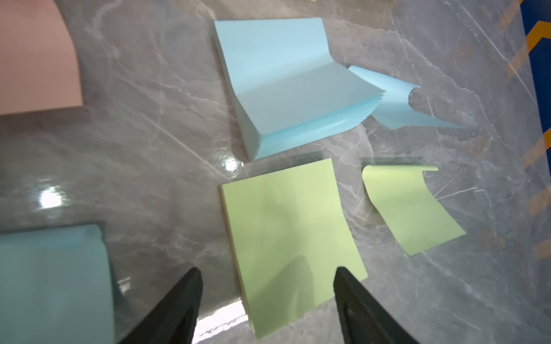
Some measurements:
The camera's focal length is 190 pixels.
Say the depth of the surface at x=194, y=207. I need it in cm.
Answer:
11 centimeters.
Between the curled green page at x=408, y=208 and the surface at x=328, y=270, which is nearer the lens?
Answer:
The surface at x=328, y=270.
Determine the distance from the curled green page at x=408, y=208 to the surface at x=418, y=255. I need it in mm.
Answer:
51 millimeters.
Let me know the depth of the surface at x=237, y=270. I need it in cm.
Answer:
11 centimeters.
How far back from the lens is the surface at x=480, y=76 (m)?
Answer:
0.24 meters.
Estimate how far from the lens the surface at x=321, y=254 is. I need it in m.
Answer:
0.12 meters.
